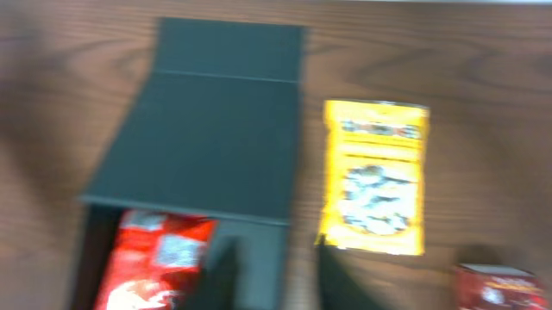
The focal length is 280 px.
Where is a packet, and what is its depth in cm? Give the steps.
Location: (373, 212)
Edge pixels: (370, 250), (378, 102)
Span in pixels = √((378 − 370)² + (250 − 102)²) = 148 px
Physical span ≈ 17.8 cm
Depth = focal length × physical span ÷ span in pixels = 280 × 17.8 ÷ 148 = 33.7 cm
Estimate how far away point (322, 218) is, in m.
0.331
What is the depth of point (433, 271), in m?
0.318
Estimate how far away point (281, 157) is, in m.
0.304
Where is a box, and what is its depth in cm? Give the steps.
Location: (200, 159)
Edge pixels: (103, 159), (294, 178)
Span in pixels = √((294 − 103)² + (178 − 159)²) = 192 px
Physical span ≈ 20.3 cm
Depth = focal length × physical span ÷ span in pixels = 280 × 20.3 ÷ 192 = 29.6 cm
